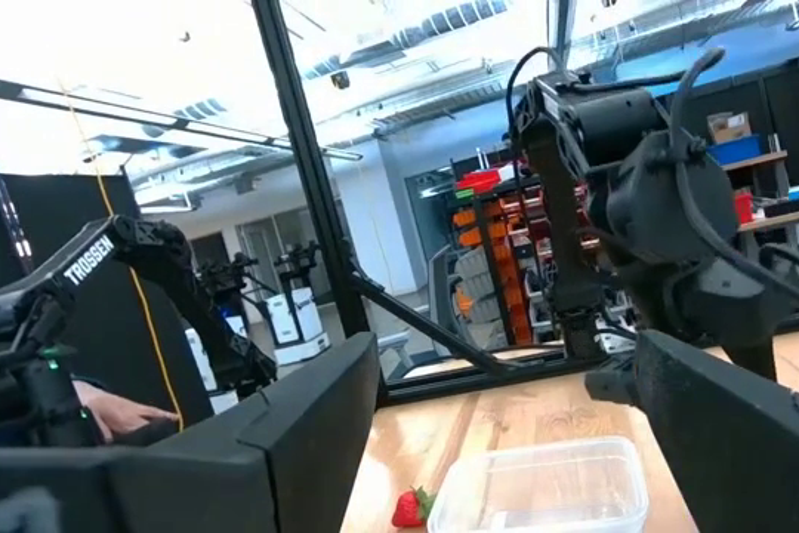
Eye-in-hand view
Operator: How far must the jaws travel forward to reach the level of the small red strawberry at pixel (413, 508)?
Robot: Approx. 25.8 cm.
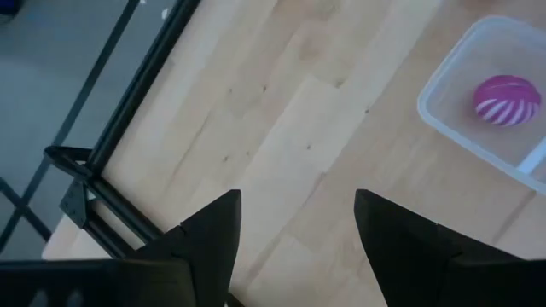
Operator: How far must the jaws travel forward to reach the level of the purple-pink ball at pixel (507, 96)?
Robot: Approx. 16.6 cm.
